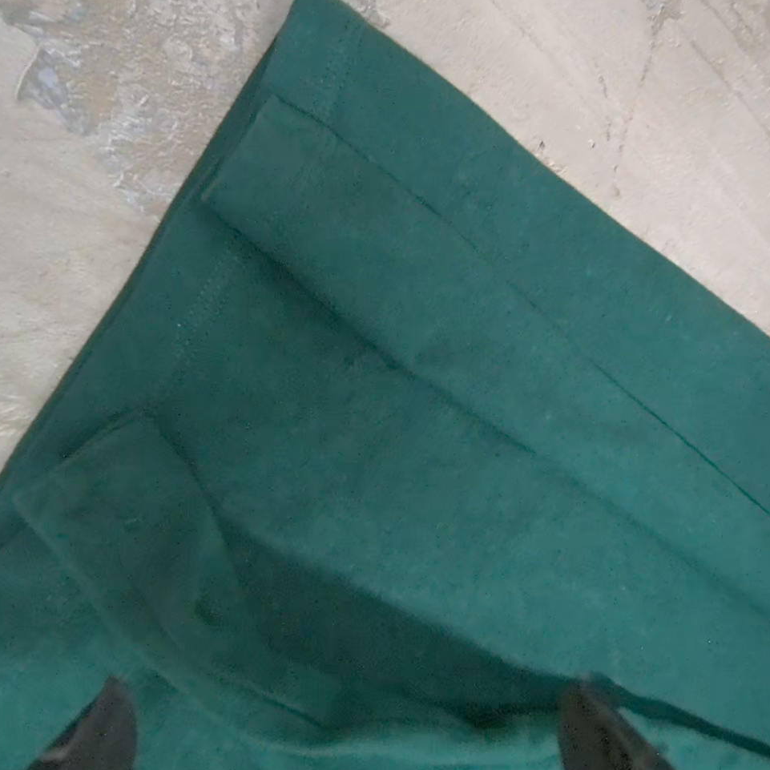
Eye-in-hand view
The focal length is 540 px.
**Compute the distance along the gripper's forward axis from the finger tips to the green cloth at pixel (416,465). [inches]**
3.4 inches.

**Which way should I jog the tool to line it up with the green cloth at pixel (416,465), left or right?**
Right.

